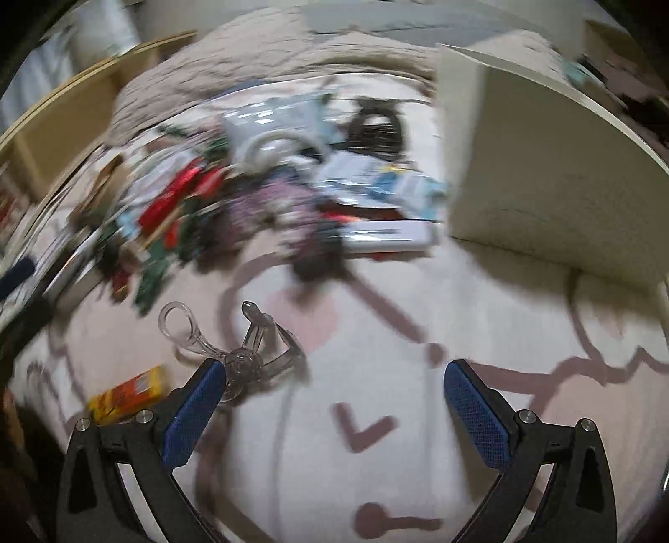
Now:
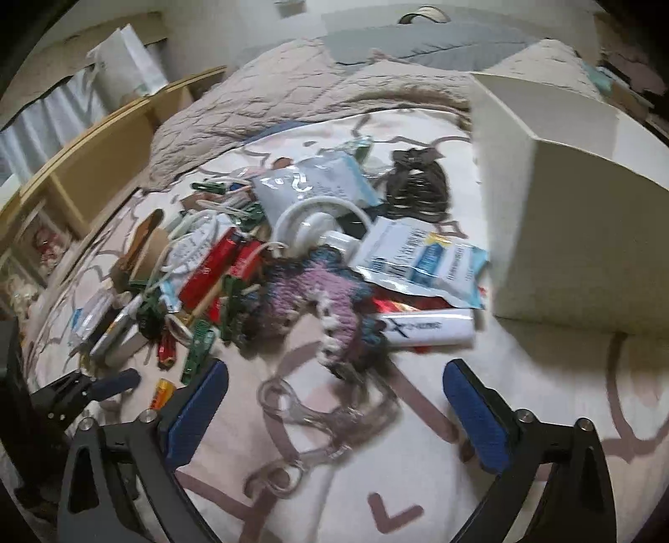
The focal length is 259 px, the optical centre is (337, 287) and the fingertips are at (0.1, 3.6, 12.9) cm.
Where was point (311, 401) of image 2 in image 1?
[267, 308]
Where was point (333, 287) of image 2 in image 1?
[290, 201]
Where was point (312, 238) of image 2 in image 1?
[273, 160]
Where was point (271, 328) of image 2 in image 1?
[228, 241]
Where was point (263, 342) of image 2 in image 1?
[219, 255]
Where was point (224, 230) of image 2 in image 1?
[186, 162]
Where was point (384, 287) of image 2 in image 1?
[341, 204]
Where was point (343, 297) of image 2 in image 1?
[301, 209]
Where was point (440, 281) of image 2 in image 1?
[395, 198]
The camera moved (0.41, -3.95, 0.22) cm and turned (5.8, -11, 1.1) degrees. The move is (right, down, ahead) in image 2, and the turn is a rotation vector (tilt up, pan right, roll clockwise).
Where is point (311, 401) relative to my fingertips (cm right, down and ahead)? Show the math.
In image 1: (267, 308)
Lens distortion: too large to triangulate
Depth ≈ 13.8 cm
Right of the camera ≈ -1.5 cm
Down from the camera ≈ 6.6 cm
Offset = (right, down, depth) - fingertips = (-1.5, 6.6, 13.8) - (0.1, 3.6, 12.9) = (-1.6, 3.0, 0.9) cm
If I closed now, would that point be between the fingertips? no
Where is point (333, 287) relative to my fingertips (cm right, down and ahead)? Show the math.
In image 1: (290, 201)
Lens distortion: too large to triangulate
Depth ≈ 14.9 cm
Right of the camera = (x - centre x) * depth / focal length = (333 - 337) * 14.9 / 259 = -0.2 cm
Down from the camera = (y - centre y) * depth / focal length = (287 - 287) * 14.9 / 259 = 0.0 cm
Offset = (right, down, depth) - fingertips = (-0.2, 0.0, 14.9) - (0.1, 3.6, 12.9) = (-0.3, -3.6, 2.0) cm
If I closed now, would that point be between the fingertips? no
